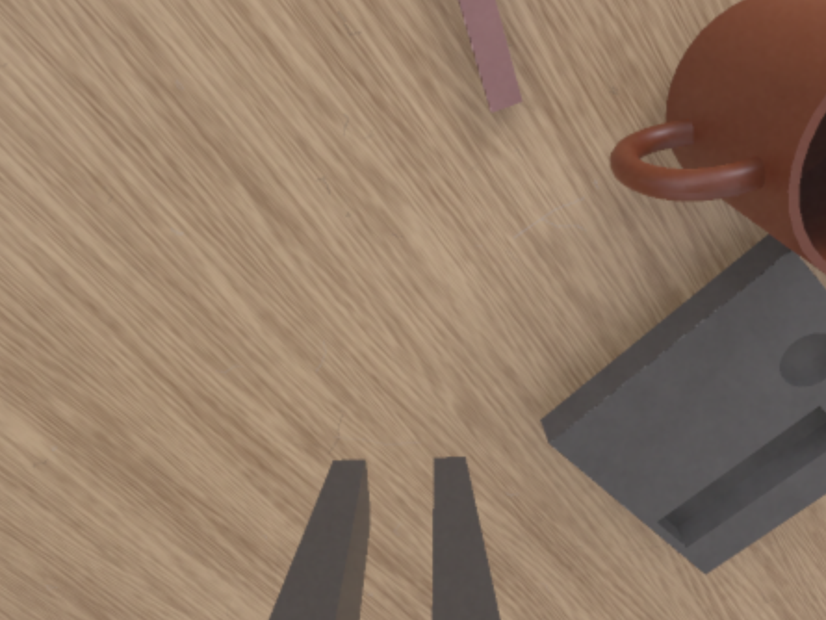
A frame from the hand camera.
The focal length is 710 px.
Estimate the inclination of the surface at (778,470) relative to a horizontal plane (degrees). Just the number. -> 87
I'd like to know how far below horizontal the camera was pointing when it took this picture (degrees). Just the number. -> 63
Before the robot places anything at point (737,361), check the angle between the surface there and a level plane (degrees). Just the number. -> 0
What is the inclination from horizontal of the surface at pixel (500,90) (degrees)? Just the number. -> 0
